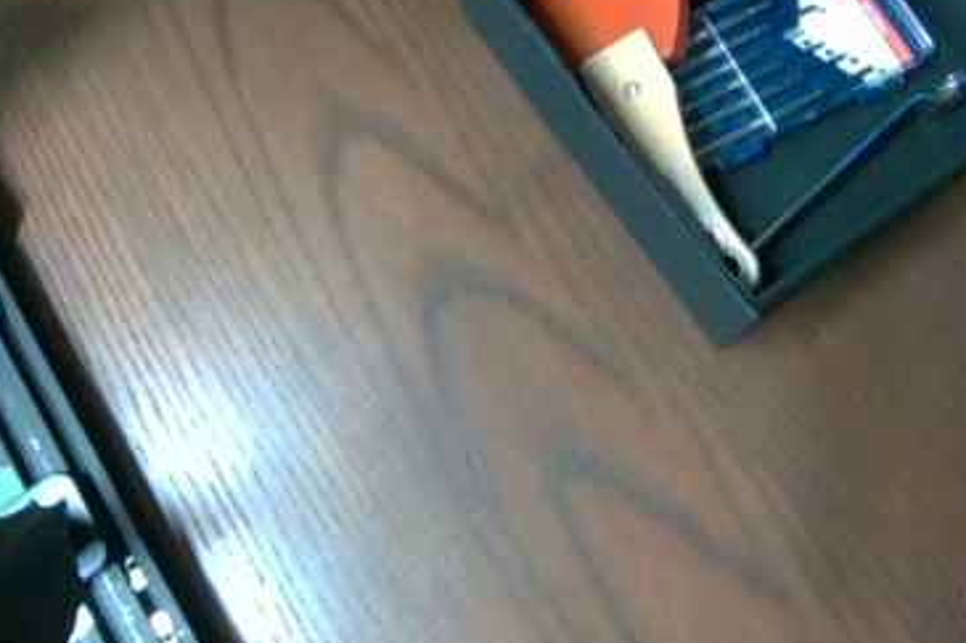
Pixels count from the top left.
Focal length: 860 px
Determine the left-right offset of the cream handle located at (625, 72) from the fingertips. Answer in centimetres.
right by 6.2
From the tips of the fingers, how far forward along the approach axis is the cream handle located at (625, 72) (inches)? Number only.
12.0
